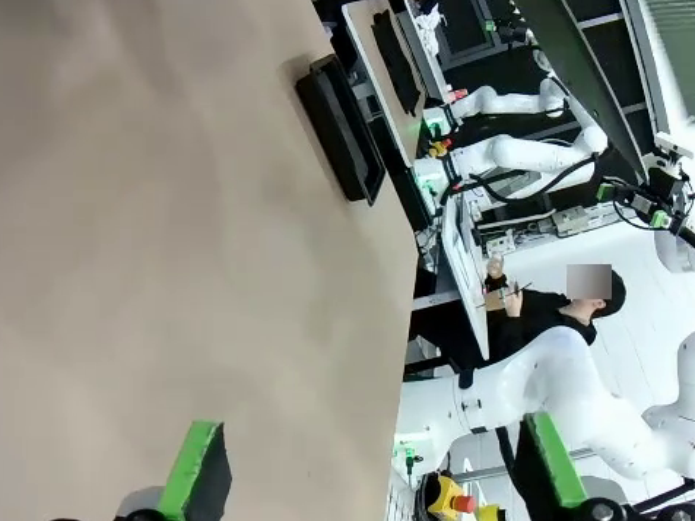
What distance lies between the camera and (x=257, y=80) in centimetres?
50.3

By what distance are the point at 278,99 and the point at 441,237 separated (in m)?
1.496

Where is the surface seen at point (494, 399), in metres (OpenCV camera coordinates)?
(0.247, 0.234, 0.850)

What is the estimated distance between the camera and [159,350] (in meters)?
0.283

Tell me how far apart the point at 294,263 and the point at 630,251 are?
162.78 inches

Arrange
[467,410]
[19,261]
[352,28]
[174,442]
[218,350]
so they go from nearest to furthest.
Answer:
1. [19,261]
2. [174,442]
3. [218,350]
4. [467,410]
5. [352,28]

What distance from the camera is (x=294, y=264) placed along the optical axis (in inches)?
18.64

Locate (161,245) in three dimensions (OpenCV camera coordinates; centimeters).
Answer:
(-11.4, -0.9, 31.2)

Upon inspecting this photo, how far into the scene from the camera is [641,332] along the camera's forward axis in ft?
10.809

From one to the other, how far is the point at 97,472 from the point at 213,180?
23.3 centimetres

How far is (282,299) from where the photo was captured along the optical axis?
43.6cm

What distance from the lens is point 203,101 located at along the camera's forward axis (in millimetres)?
400

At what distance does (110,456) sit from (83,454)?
1.6 centimetres

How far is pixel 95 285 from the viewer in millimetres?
252

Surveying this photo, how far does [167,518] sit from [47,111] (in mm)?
236

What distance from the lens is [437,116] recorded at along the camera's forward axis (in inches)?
103.78

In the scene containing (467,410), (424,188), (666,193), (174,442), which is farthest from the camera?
(424,188)

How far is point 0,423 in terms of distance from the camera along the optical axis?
0.177 metres

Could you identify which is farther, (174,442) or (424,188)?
(424,188)

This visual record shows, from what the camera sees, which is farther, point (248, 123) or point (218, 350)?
point (248, 123)

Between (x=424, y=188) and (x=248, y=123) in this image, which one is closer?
(x=248, y=123)

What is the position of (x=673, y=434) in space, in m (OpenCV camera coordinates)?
(0.632, 0.335, 0.853)

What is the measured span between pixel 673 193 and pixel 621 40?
383.1cm
